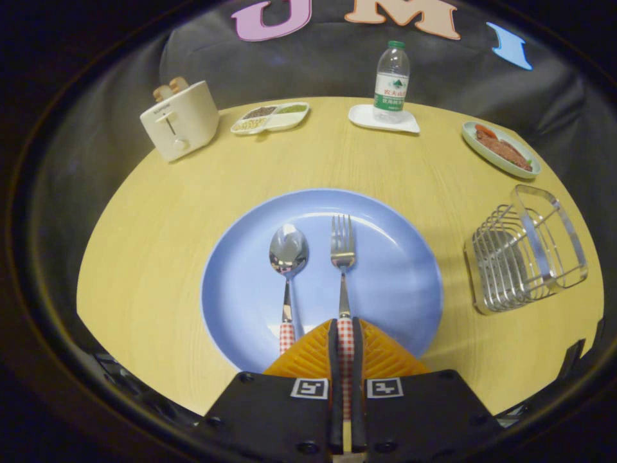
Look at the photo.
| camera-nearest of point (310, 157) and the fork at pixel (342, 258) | the fork at pixel (342, 258) |
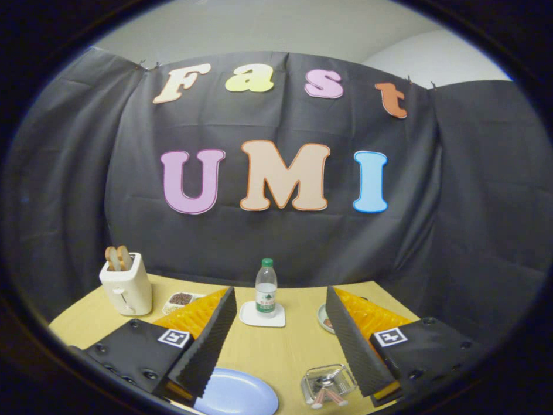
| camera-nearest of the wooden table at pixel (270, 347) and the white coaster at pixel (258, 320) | the wooden table |
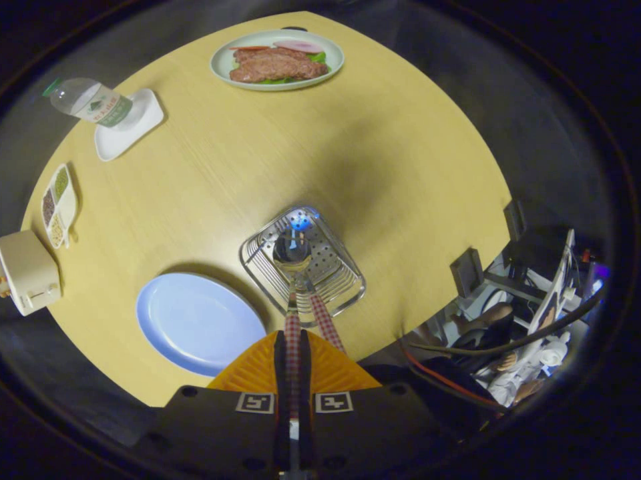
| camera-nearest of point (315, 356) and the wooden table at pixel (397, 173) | point (315, 356) |
